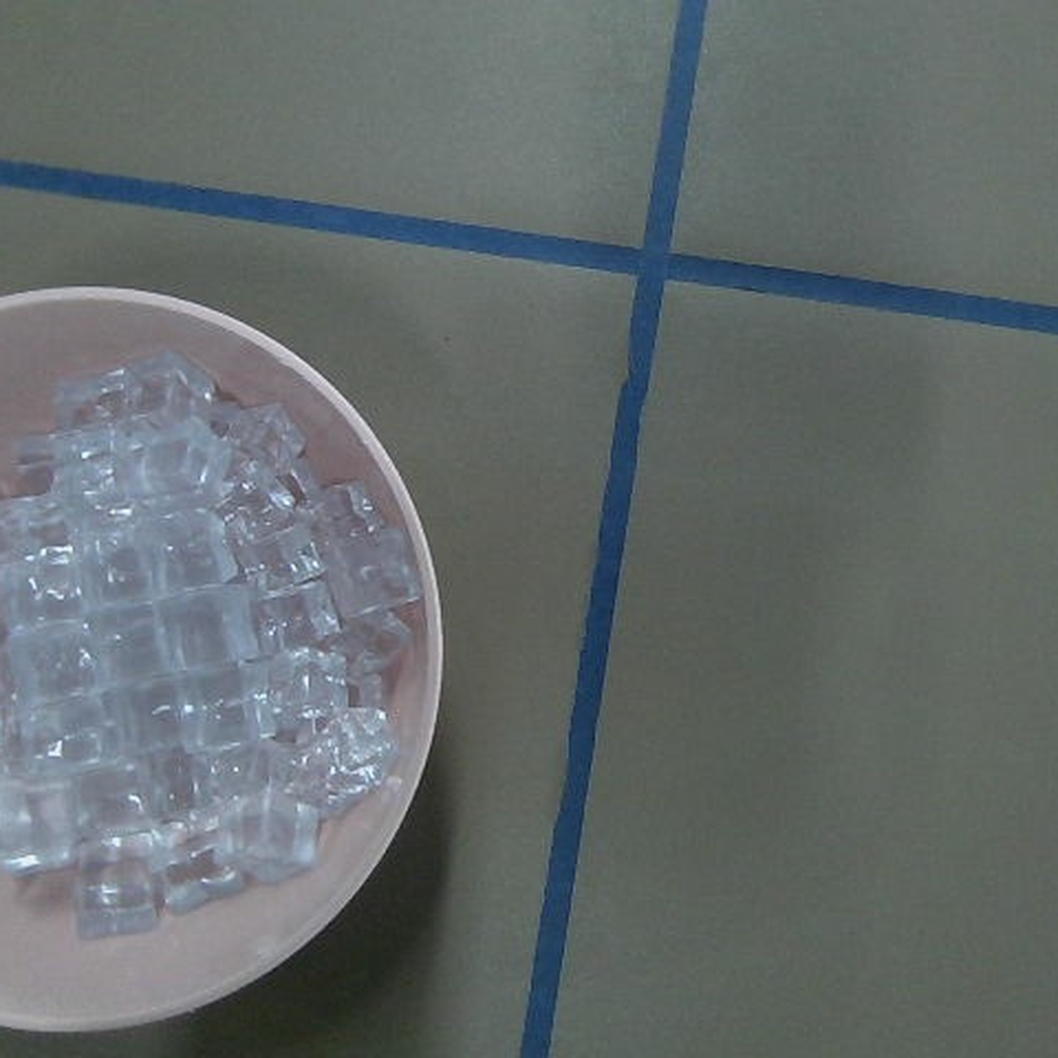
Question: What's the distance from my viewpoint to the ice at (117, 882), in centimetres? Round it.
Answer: Approximately 32 centimetres.

